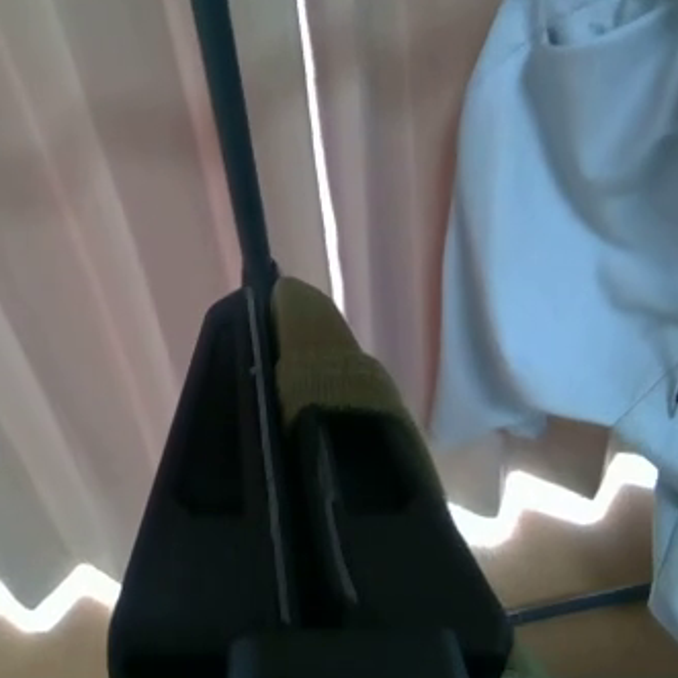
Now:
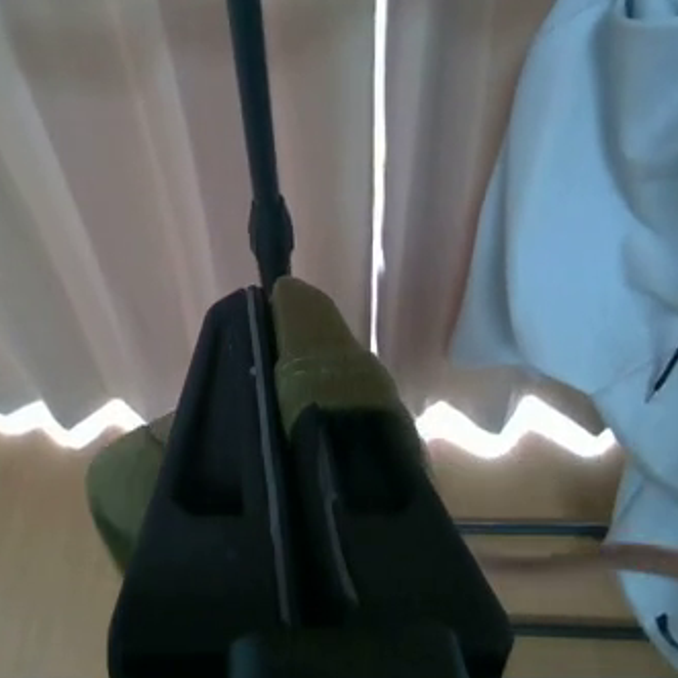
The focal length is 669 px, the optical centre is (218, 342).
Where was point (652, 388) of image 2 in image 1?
[674, 400]
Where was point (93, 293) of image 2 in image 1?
[47, 442]
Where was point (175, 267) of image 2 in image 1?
[133, 395]
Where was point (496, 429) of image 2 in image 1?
[492, 512]
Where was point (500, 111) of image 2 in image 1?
[436, 176]
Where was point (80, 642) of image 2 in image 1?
out of view
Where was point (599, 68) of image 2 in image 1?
[530, 108]
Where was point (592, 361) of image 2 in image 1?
[601, 392]
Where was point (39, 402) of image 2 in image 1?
out of view
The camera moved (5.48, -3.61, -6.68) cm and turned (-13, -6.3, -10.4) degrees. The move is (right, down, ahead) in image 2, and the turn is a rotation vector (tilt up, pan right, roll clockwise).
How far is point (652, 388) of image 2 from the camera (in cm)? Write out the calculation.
Same point in image 1: (674, 400)
Lens distortion: small
Corrected for the turn = (674, 400) rotated by (13, 6.3, 10.4) degrees = (780, 342)
Shift in x = 780 - 652 = 128 px
Pixels from centre = 780 - 218 = 562 px
Depth = (focal length × move right - pixels from centre × move ahead) / shift = (669 × 5.48 - 562 × (-6.68)) / 128 = (3666.12 - (-3754.16)) / 128 = 7420.28 / 128 = 58.0 cm
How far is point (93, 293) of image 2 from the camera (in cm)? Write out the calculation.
Same point in image 1: (47, 442)
Lens distortion: small
Corrected for the turn = (47, 442) rotated by (13, 6.3, 10.4) degrees = (123, 264)
Shift in x = 123 - 93 = 30 px
Pixels from centre = 123 - 218 = -95 px
Depth = (focal length × move right - pixels from centre × move ahead) / shift = (669 × 5.48 - (-95) × (-6.68)) / 30 = (3666.12 - 634.6) / 30 = 3031.52 / 30 = 101.1 cm
